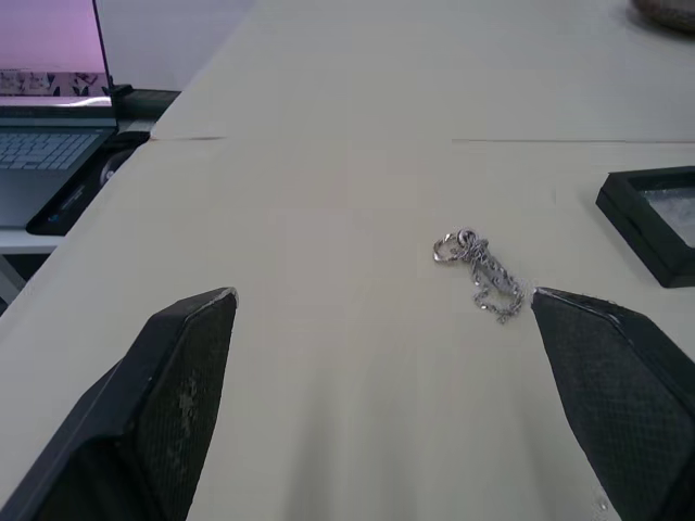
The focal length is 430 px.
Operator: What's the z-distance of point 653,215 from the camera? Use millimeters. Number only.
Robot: 206
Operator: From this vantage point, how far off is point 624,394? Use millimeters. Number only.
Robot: 68
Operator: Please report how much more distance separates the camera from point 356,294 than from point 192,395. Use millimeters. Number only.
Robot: 135
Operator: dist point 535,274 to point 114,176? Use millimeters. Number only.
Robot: 278
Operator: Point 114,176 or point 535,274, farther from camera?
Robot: point 114,176
